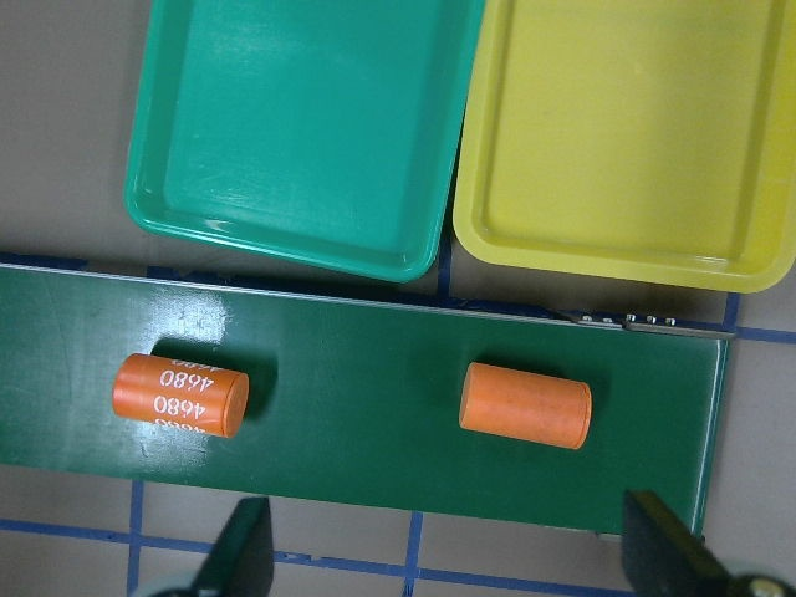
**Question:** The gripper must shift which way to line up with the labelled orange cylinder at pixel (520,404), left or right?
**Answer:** right

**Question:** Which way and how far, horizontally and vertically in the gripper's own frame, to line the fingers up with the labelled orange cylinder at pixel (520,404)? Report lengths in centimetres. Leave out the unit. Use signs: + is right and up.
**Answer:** [6.9, -4.1]

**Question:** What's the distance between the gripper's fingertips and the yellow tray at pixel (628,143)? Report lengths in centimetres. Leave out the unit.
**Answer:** 38.8

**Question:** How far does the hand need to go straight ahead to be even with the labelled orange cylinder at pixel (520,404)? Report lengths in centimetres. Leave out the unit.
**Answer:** 23.3

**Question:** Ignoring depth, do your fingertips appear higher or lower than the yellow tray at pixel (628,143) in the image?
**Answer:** lower

